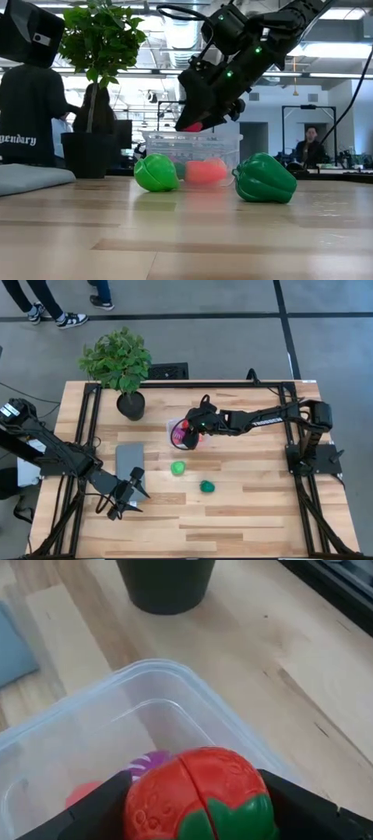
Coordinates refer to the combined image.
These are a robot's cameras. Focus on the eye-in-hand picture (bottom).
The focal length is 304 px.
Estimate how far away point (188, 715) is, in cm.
16.8
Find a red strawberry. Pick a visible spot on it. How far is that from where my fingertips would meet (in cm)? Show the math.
Where the fingertips would meet: at (193, 780), depth: about 10.9 cm
Red strawberry: at (199, 813), depth: about 7.4 cm
Forward = object depth - fingertip depth = 7.4 - 10.9 = -3.5 cm
Right of the fingertips: about -0.2 cm
Down from the fingertips: about 0.2 cm
Straight-line distance = sqrt(forward^2 + right^2 + down^2) = sqrt((-3.5)^2 + (-0.2)^2 + 0.2^2) = 3.5 cm
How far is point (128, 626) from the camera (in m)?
0.29
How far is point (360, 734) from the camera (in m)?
0.23
